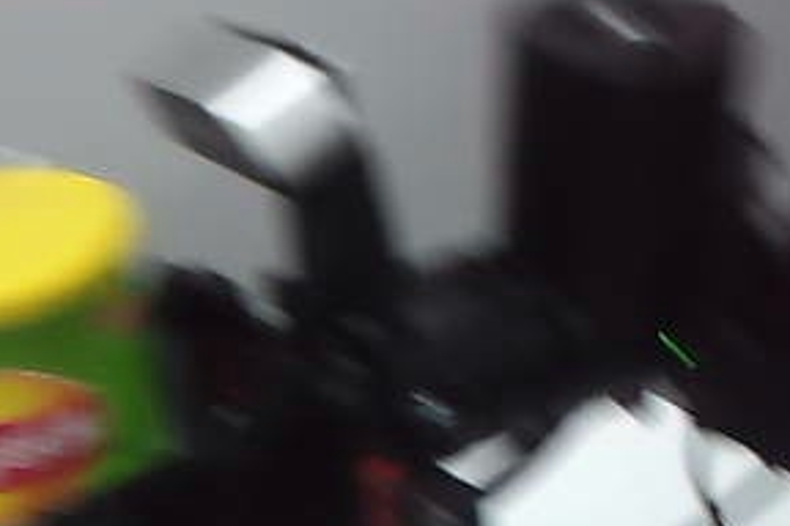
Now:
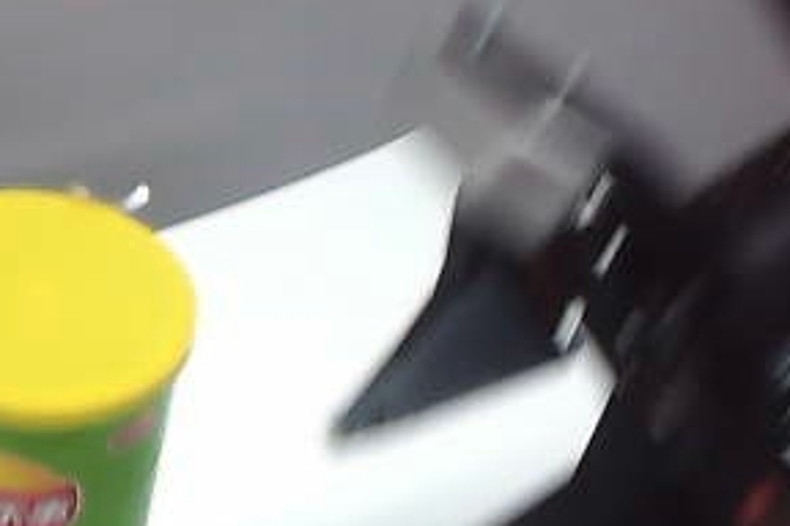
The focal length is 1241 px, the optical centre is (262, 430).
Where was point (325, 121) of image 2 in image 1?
hidden
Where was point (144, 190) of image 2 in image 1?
hidden
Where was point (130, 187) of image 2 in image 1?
hidden
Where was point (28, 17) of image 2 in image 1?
hidden
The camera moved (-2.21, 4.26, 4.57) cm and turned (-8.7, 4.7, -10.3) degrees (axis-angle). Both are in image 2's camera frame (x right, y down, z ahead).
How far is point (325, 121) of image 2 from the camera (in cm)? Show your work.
In image 1: hidden, so can't triangulate
Depth ≈ 113.9 cm
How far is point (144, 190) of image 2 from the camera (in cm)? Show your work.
In image 1: hidden, so can't triangulate
Depth ≈ 104.9 cm
